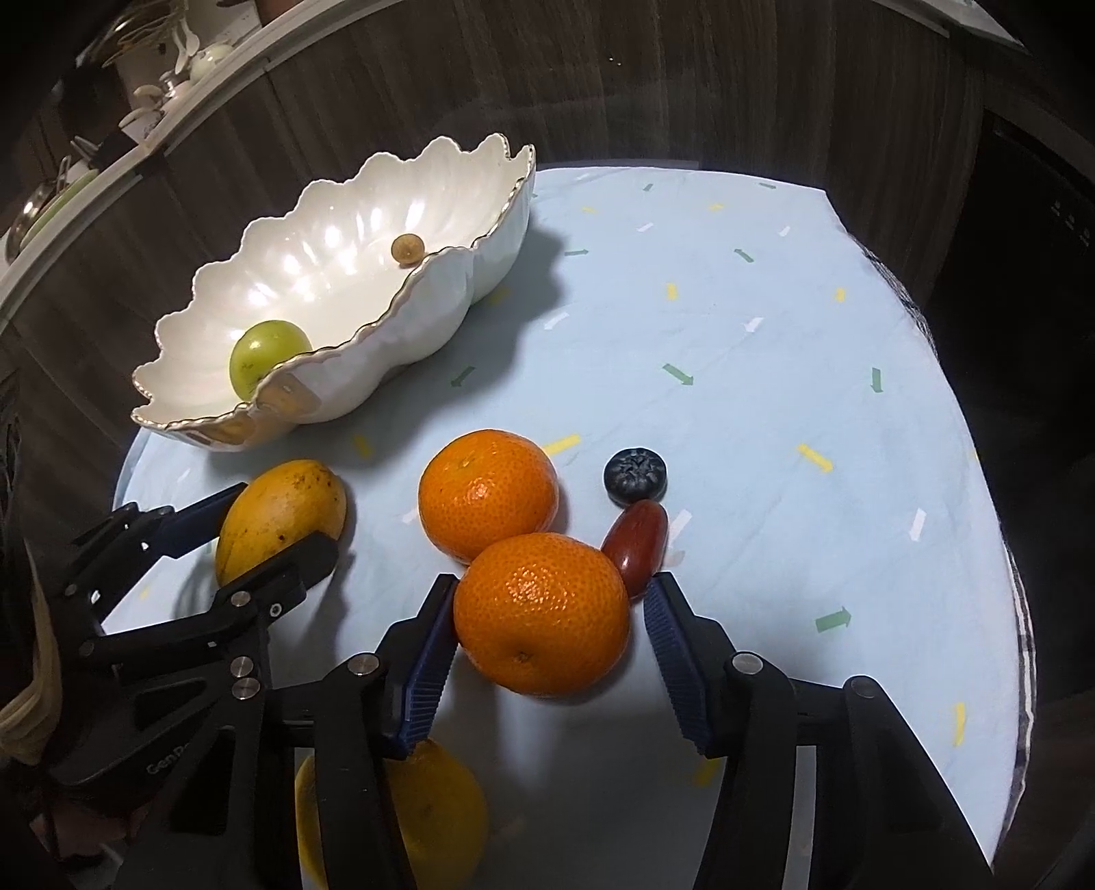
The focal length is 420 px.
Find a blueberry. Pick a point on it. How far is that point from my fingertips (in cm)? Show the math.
Where the fingertips would meet: at (557, 589), depth ≈ 12.9 cm
Blueberry: at (635, 474), depth ≈ 13.9 cm
Ahead = object depth - fingertip depth = 13.9 - 12.9 = 1.0 cm
Right of the fingertips ≈ 2.6 cm
Down from the fingertips ≈ -3.6 cm
Straight-line distance = sqrt(ahead^2 + right^2 + down^2) = sqrt(1.0^2 + 2.6^2 + (-3.6)^2) = 4.6 cm
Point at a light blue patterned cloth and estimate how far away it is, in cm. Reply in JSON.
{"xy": [753, 357], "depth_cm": 16.7}
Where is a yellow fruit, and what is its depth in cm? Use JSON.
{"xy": [439, 815], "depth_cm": 6.9}
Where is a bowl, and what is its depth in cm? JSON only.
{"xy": [439, 309], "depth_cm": 15.0}
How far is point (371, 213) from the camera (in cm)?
27.6
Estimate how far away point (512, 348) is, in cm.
19.6
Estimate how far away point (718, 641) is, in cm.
8.4
